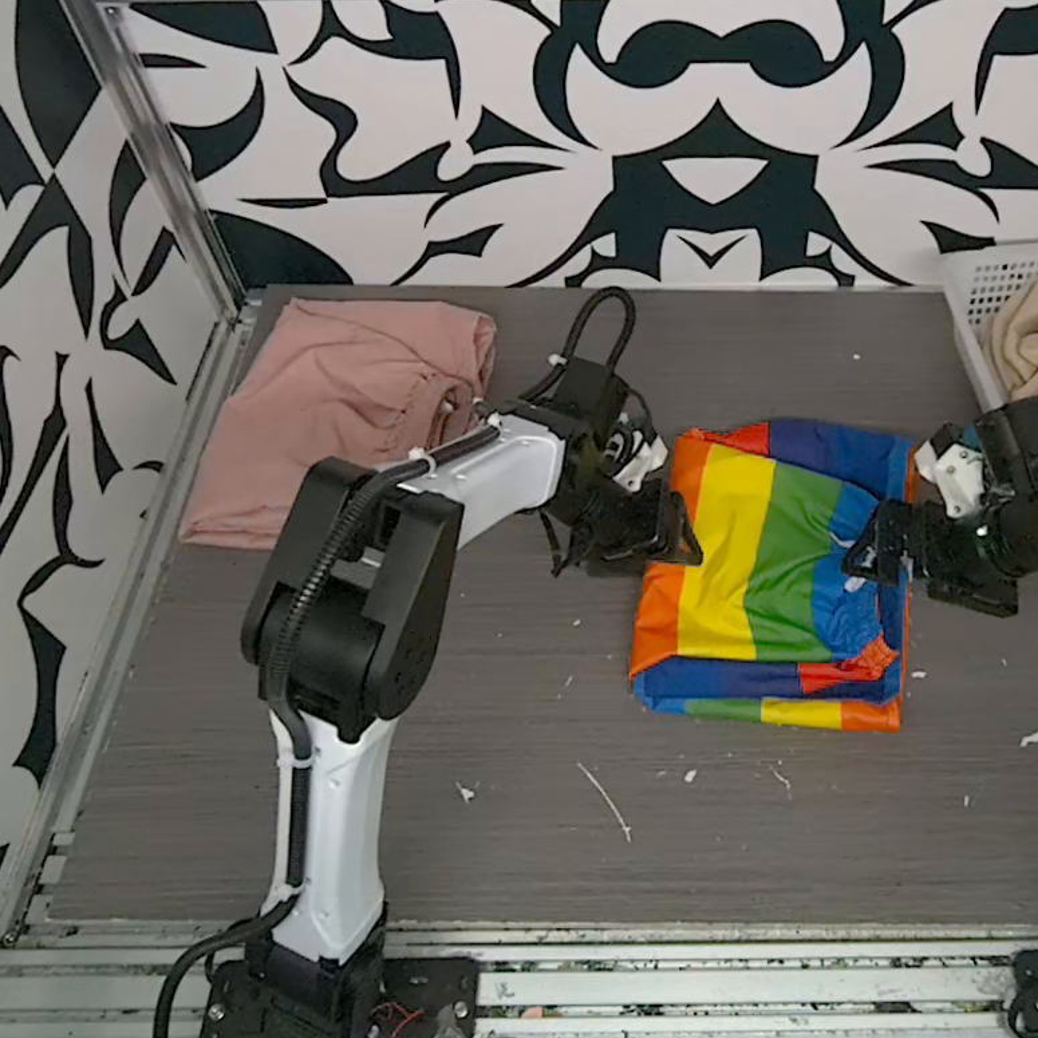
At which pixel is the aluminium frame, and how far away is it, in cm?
(904, 1014), 76.5 cm
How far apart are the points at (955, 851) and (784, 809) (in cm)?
14.2
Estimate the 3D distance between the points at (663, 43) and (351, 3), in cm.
31.2
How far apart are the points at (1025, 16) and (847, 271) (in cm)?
37.0
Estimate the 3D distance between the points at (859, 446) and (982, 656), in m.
0.238
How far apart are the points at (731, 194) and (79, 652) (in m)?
0.823
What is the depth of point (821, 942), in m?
0.805
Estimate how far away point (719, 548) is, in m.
0.962
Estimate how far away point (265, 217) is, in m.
1.205
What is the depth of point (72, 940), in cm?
81.4
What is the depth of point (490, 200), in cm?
119.0
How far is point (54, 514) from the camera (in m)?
0.946
